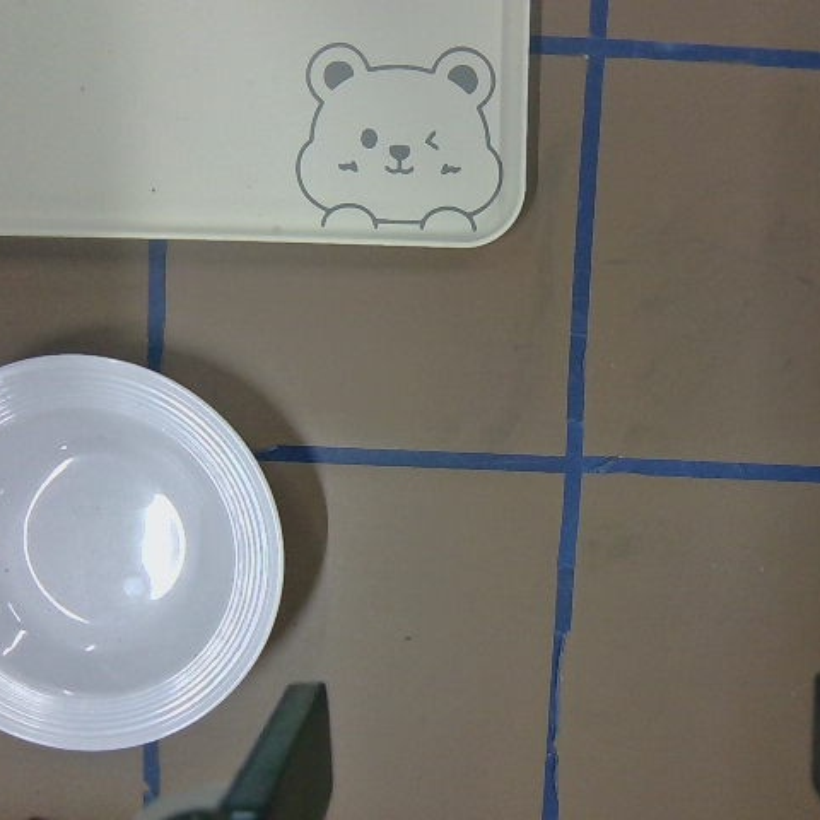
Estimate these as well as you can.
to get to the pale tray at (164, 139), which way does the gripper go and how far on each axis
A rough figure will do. 0.20 m left, 0.18 m up, 0.31 m forward
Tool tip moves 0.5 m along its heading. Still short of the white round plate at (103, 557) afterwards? nope
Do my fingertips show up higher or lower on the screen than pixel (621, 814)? higher
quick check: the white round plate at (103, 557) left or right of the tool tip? left
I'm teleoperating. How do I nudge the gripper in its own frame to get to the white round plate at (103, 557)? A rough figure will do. 0.25 m left, 0.06 m down, 0.30 m forward
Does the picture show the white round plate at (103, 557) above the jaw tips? yep
